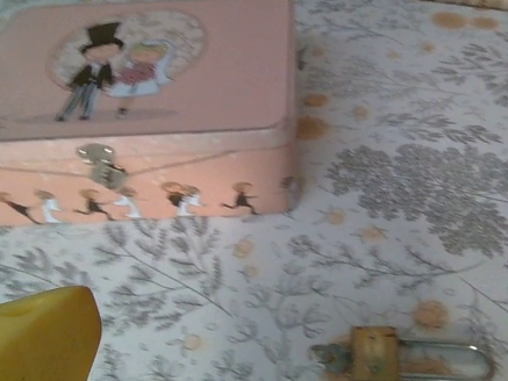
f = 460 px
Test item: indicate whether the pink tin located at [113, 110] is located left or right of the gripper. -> left
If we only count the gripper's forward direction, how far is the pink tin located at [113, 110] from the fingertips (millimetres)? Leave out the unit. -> 202
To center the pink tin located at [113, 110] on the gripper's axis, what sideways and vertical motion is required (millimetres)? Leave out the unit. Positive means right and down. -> (-133, 38)
